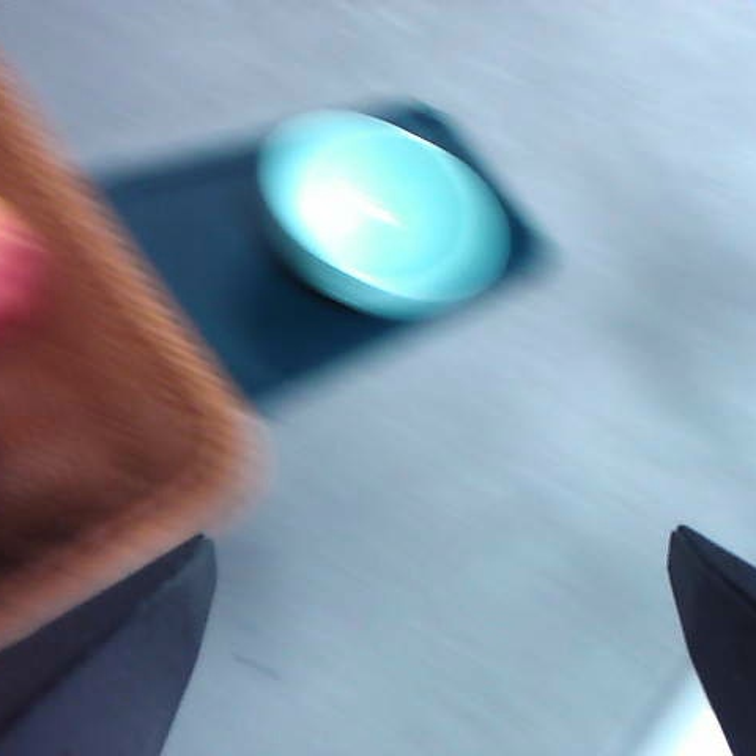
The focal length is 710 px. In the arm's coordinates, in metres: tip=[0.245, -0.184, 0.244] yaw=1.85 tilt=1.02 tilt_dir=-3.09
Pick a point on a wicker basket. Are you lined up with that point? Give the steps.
Wicker basket: pixel (98, 421)
Spot straight below the gripper: (264, 749)
Error right in the image ≈ -0.095 m
Error up in the image ≈ 0.124 m
Image right, in the arm's axes = (cos(yaw), sin(yaw)) = (cos(1.85), sin(1.85)) = (-0.276, 0.961)
Image up, in the arm's axes = (-sin(yaw), cos(yaw)) = (-0.961, -0.276)
Move = error right × image right + error up × image up = -0.095 × (-0.276, 0.961) + 0.124 × (-0.961, -0.276) = (-0.093, -0.126) m
Target = tip + move = (0.245, -0.184) + (-0.093, -0.126) = (0.152, -0.310) m
Length of the move = √((-0.093)² + (-0.126)²) = 0.157 m
Lined up (within 0.02 m)? 0.157 ≥ 0.02, so no
